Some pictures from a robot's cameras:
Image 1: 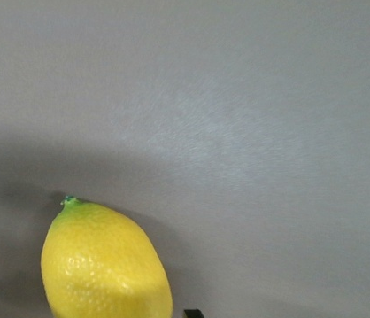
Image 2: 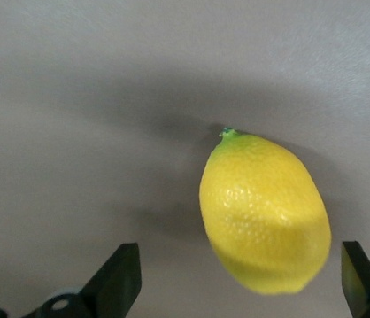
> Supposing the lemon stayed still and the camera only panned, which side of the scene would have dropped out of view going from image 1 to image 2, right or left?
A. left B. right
B
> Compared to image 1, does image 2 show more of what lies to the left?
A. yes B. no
A
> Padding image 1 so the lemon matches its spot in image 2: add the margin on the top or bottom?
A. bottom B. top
A
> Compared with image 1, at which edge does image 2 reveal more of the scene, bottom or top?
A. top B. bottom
B
